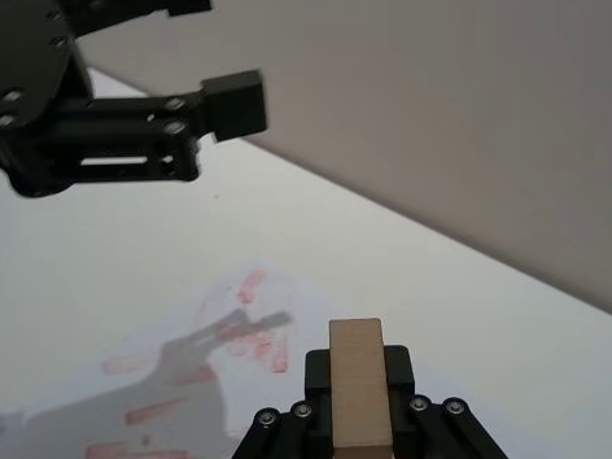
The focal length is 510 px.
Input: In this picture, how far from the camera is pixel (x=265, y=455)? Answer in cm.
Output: 13.2
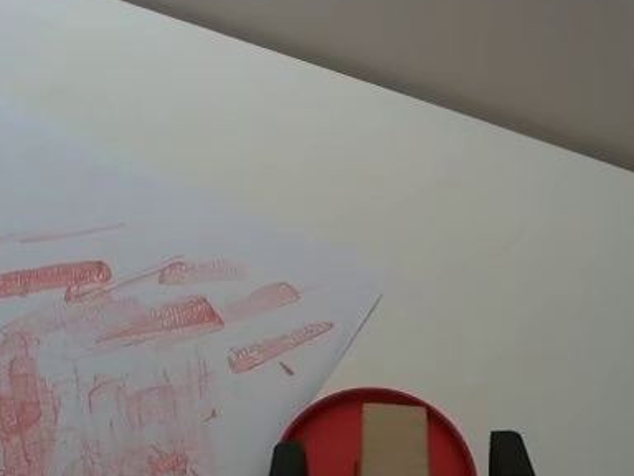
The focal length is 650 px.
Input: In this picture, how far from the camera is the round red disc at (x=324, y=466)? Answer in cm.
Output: 20.3
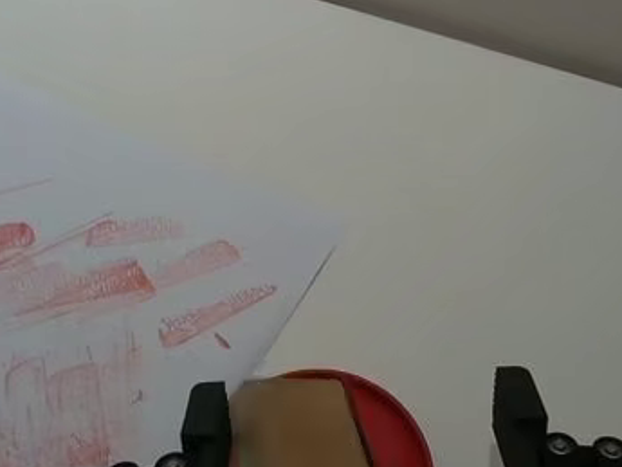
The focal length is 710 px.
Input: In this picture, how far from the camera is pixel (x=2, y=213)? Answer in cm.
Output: 26.8
